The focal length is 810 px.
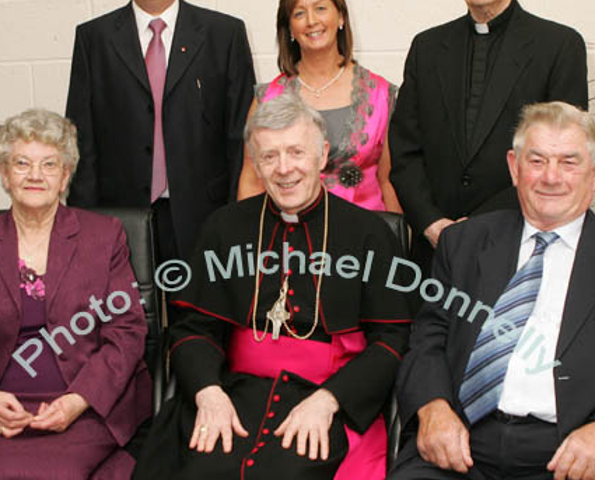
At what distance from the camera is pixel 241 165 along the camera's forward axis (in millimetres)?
2674

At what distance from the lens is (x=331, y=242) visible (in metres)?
2.14

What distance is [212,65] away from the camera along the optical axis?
268 cm

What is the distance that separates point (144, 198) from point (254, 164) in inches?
25.4

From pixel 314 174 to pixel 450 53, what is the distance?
0.63 meters

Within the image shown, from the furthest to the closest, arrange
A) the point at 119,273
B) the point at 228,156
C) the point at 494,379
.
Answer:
the point at 228,156 → the point at 119,273 → the point at 494,379

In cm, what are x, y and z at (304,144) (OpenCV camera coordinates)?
(2, -25, 209)

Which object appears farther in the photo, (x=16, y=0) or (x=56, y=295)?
(x=16, y=0)

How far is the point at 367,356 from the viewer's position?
2042 mm

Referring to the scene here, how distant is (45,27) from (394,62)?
4.58 feet

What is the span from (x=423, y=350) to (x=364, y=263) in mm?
268

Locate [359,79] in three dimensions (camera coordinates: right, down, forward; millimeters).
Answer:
(198, -516, 2580)

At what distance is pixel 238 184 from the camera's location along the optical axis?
105 inches

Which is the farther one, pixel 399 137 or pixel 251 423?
pixel 399 137

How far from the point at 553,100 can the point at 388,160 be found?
546mm

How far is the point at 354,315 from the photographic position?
209 centimetres

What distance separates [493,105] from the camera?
7.55 feet

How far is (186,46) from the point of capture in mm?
2643

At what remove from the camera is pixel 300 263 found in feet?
7.03

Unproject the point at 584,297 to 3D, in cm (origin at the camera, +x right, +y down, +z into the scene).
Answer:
(66, 13, 188)

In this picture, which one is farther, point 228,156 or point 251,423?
point 228,156

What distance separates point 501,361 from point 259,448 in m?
0.60

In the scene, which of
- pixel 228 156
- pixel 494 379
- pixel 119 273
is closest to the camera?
pixel 494 379
